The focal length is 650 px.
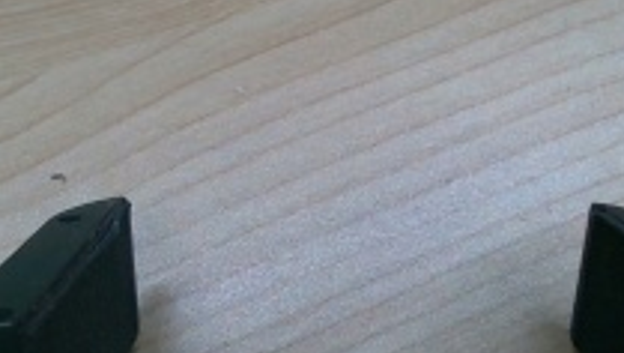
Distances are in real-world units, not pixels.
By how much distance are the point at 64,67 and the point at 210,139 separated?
36 millimetres

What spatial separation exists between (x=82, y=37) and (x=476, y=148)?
0.09 metres

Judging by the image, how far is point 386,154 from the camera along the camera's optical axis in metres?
0.13

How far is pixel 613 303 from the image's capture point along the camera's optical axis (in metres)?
0.08

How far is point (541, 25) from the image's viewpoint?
0.475 ft

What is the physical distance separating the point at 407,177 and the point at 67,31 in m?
0.08

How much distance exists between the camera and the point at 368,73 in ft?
0.45

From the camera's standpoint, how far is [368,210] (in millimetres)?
120

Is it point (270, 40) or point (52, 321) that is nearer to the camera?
point (52, 321)

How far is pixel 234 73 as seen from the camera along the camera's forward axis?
0.14m

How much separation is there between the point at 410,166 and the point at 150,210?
0.05m

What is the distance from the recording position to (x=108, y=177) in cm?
12.2

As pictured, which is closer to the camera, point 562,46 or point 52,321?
point 52,321

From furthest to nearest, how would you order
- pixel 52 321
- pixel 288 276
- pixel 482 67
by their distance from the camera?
pixel 482 67, pixel 288 276, pixel 52 321

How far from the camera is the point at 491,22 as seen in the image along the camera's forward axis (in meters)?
0.14

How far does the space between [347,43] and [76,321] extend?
89mm

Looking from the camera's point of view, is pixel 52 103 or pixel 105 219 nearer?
pixel 105 219

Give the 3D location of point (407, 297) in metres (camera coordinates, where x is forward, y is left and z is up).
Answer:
(0.112, -0.016, -0.021)

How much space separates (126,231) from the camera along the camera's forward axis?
89 millimetres

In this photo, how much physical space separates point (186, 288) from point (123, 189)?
24mm

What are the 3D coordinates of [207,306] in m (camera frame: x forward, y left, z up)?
(0.110, 0.018, -0.022)

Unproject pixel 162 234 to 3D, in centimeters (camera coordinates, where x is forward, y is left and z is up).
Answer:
(11.6, 2.7, -1.1)

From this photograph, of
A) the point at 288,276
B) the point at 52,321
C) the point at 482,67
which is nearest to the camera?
the point at 52,321
